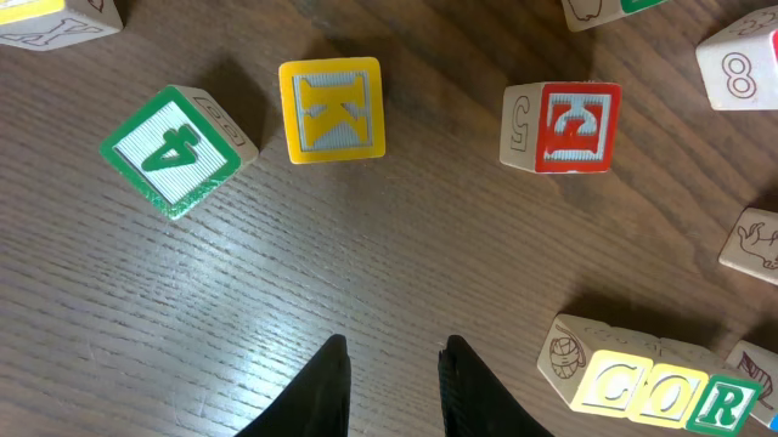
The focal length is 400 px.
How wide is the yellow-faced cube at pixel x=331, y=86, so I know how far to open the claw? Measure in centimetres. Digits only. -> 3.0
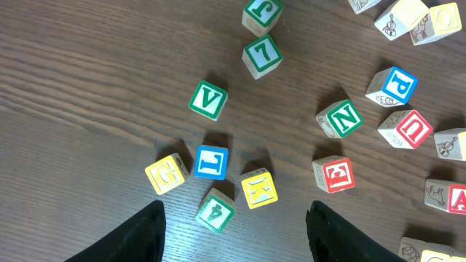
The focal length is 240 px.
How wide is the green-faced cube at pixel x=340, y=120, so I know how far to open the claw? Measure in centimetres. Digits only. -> 3.8
